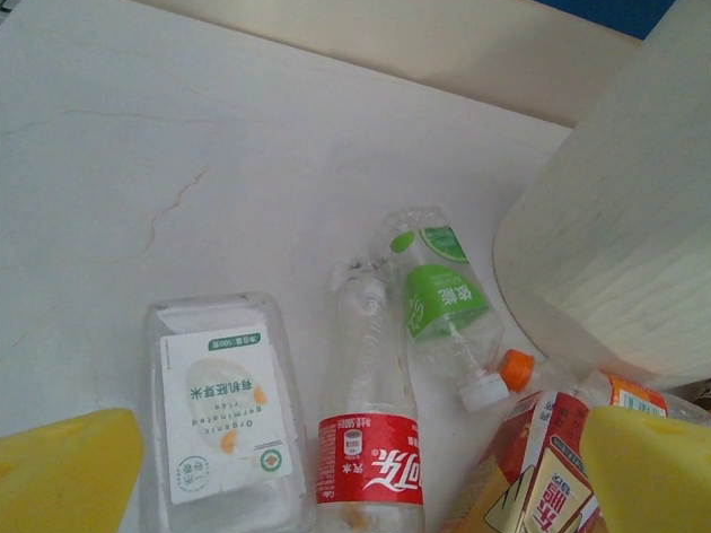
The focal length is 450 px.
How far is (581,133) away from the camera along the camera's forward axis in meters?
0.33

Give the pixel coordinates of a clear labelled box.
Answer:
[224, 407]

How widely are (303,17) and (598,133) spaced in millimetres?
349

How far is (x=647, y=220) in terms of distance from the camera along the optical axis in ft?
0.89

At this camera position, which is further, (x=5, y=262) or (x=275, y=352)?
(x=5, y=262)

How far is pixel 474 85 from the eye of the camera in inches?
22.09

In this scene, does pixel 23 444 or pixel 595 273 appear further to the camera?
pixel 595 273

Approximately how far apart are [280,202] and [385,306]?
142 mm

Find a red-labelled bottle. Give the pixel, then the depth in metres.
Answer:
[370,447], 0.248 metres

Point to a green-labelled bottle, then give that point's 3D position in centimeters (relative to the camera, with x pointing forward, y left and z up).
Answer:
[444,300], at (31.7, -6.3, -2.4)

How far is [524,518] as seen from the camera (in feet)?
0.80

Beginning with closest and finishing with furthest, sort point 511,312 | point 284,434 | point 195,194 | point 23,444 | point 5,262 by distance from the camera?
point 23,444
point 284,434
point 5,262
point 195,194
point 511,312

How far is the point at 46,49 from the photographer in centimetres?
40.1

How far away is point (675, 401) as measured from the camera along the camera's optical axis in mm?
339

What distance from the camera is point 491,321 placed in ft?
1.06

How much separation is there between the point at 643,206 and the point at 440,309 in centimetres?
14.2

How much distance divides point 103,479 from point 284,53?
1.663ft

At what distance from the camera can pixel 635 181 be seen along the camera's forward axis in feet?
0.89

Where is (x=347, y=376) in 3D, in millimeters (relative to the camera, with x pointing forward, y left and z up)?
(280, 5, -69)

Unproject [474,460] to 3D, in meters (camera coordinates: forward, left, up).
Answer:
(0.319, -0.086, -0.140)
